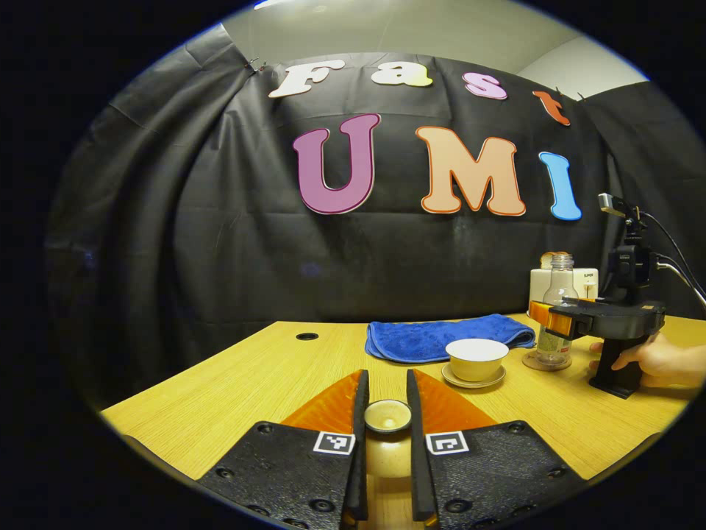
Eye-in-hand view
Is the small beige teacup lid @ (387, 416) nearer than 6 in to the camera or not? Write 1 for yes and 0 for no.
1
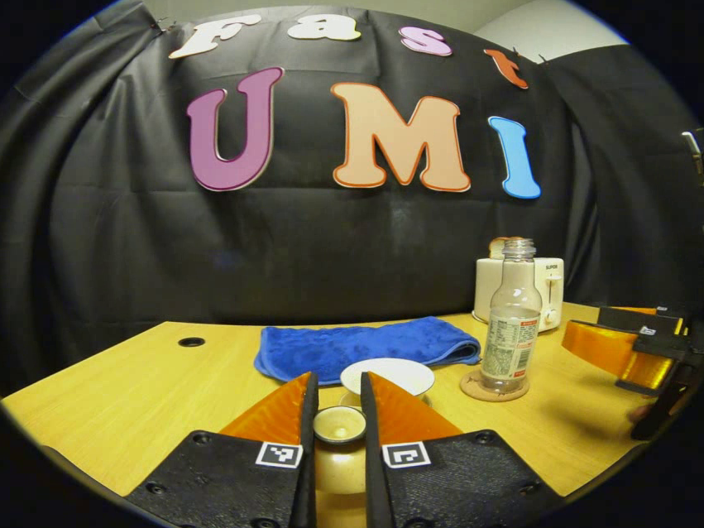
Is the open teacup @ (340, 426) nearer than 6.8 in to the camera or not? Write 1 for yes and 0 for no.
1
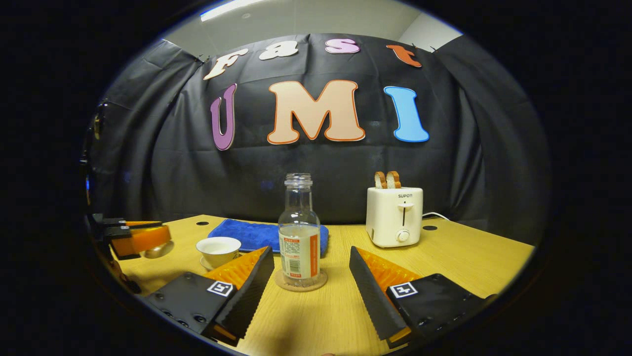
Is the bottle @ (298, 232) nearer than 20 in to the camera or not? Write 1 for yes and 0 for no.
1
